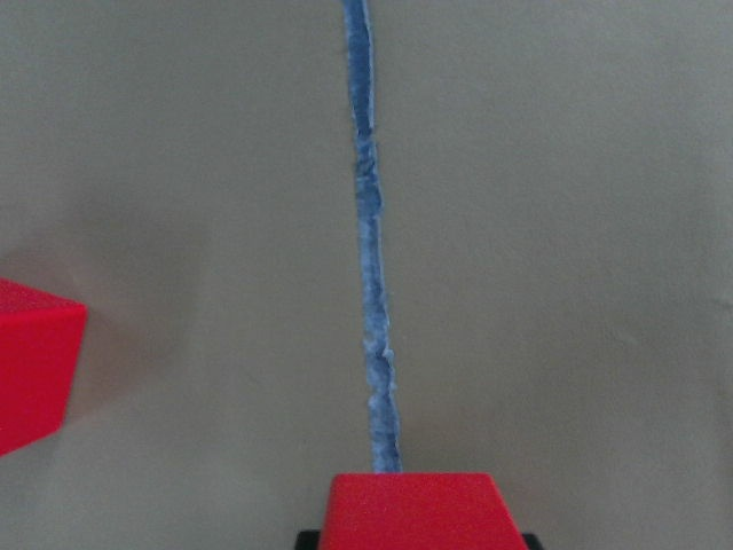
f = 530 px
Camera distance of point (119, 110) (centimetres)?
Point (119, 110) sits about 19.0 cm away.
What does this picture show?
It shows two red blocks and a blue strip on a plain greyish-brown surface, with one block at the bottom edge between dark gripper tips.
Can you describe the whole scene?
A plain greyish-brown surface fills the view, with an uneven blue strip running down it from the top edge. A red block is partly cut off at the left edge, and another red block is at the bottom, with dark gripper tips just visible on either side of it. The light is dim, and there are soft shadows on the surface.
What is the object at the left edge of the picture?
It is a red block, partly out of view.
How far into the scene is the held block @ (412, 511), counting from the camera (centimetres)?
Maybe 13.6 cm.
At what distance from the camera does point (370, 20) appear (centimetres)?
Maybe 17.6 cm.
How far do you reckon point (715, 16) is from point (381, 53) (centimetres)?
Roughly 10.3 cm in a straight line.
